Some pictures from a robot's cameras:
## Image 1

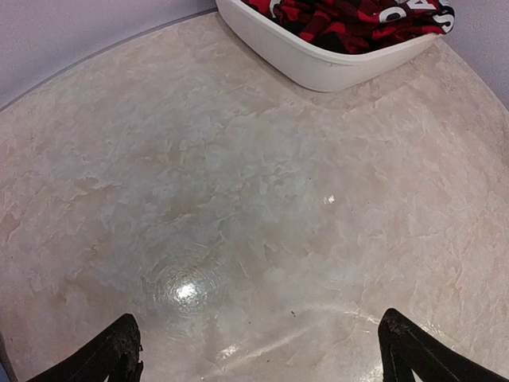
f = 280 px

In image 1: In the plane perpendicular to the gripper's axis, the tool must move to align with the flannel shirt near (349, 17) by 4.8 inches right and 6.1 inches up.
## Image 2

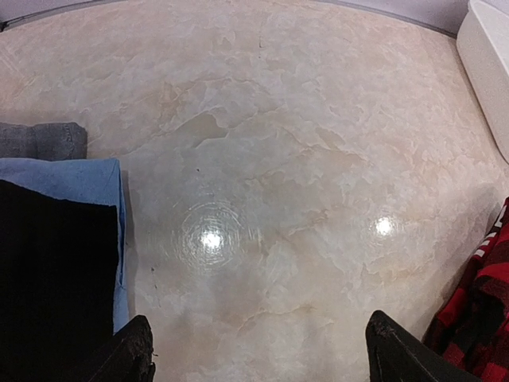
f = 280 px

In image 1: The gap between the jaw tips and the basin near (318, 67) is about 9.8 inches.
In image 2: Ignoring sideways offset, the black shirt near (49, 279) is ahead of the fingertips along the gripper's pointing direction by 1.2 inches.
